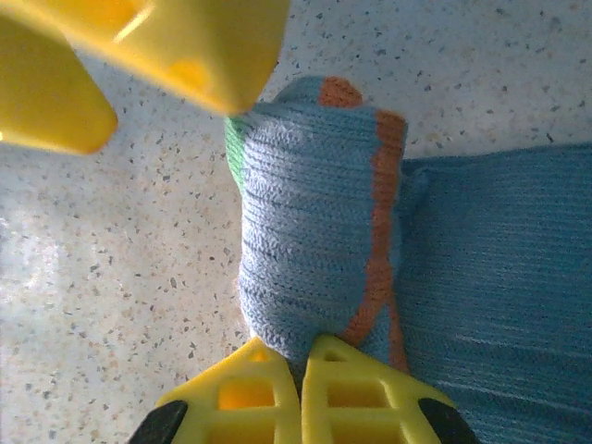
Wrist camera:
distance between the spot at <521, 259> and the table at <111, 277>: 15.7 cm
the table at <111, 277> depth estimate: 16.0 cm
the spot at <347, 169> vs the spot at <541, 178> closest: The spot at <347, 169>
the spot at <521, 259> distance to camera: 10.0 cm
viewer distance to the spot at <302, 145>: 7.7 cm
